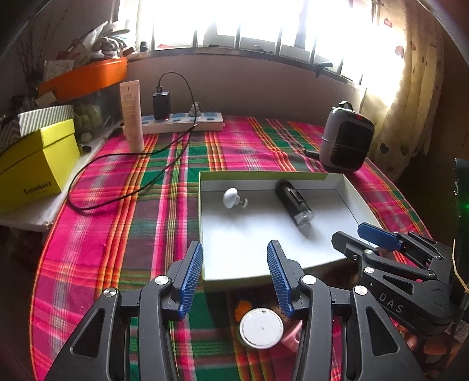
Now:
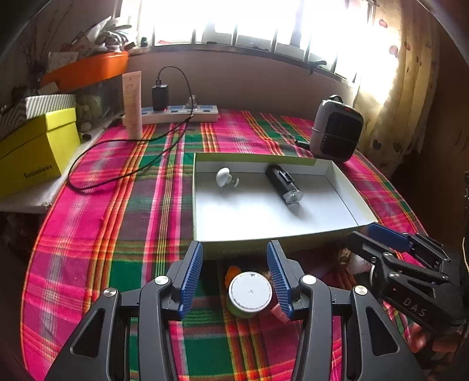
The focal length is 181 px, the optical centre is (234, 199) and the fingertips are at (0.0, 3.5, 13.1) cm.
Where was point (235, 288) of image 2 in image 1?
[246, 326]
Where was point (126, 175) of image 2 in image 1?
[128, 195]
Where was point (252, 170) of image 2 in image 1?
[261, 187]
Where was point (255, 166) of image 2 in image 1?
[264, 184]
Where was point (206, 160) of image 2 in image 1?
[212, 178]
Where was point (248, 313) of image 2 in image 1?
[259, 349]
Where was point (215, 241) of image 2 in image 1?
[225, 278]
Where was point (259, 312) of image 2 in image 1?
[270, 348]
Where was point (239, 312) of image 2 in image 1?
[249, 348]
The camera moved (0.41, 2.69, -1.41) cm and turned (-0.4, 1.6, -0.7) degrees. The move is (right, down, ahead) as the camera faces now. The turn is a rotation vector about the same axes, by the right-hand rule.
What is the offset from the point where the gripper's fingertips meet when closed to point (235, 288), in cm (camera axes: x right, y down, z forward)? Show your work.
Match in image 1: (246, 326)
Lens distortion: too large to triangulate
Depth by eye ~ 12.7 cm
Right of the camera ~ 0.1 cm
Down from the camera ~ 6.8 cm
Offset = (right, down, depth) - fingertips = (0.1, 6.8, 12.7) - (0.0, 3.5, 13.1) = (0.1, 3.3, -0.4) cm
Between the fingers? no
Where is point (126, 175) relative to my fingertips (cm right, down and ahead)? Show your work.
Match in image 1: (128, 195)
Lens distortion: too large to triangulate
Depth by eye ~ 23.5 cm
Right of the camera ~ -16.1 cm
Down from the camera ~ -3.5 cm
Offset = (right, down, depth) - fingertips = (-16.1, -3.5, 23.5) - (0.0, 3.5, 13.1) = (-16.1, -7.0, 10.4) cm
Between the fingers? no
